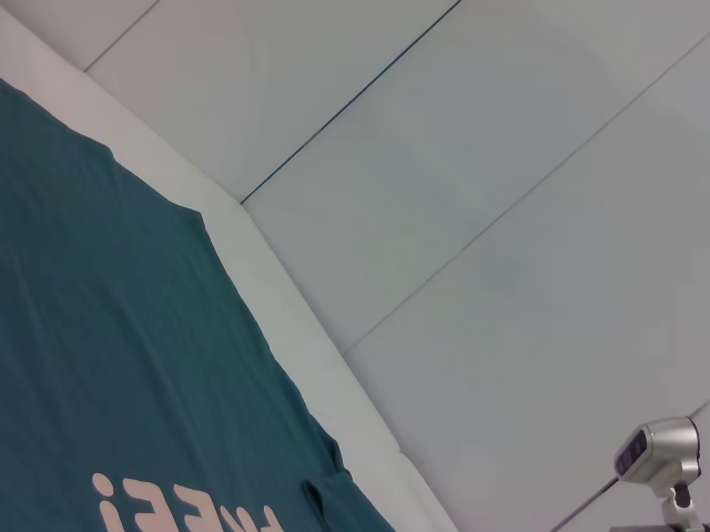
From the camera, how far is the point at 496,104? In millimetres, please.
Roughly 1090 millimetres from the viewpoint.
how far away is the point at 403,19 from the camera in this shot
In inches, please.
It's about 45.8 inches away.
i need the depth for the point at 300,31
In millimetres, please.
1083 millimetres, roughly.
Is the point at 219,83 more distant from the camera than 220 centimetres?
no
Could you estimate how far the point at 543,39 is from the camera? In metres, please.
The depth is 1.091 metres.
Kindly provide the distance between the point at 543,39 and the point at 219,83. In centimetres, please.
Around 52.1 centimetres.
